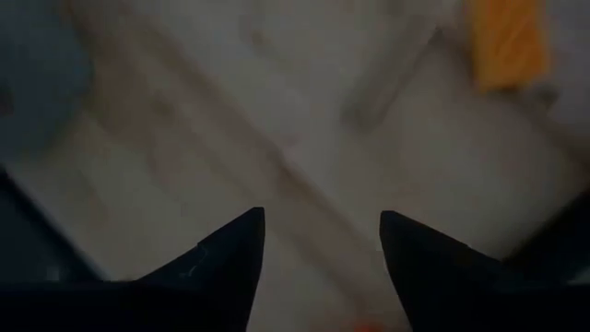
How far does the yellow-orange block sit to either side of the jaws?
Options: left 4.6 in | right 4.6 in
right 4.6 in

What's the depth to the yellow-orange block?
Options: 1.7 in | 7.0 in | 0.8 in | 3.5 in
7.0 in

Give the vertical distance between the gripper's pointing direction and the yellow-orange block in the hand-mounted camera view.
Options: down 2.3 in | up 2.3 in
up 2.3 in

